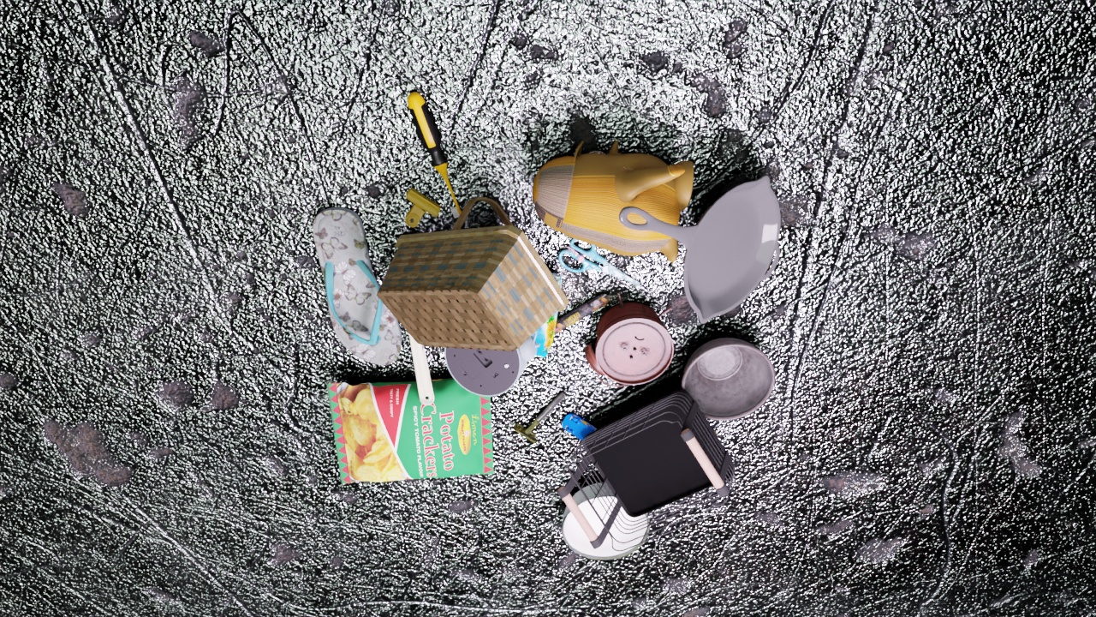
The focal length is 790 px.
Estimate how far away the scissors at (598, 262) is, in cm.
118.0
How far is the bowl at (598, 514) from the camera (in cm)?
139.0
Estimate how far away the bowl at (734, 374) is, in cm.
124.6
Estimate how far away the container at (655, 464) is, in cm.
120.8
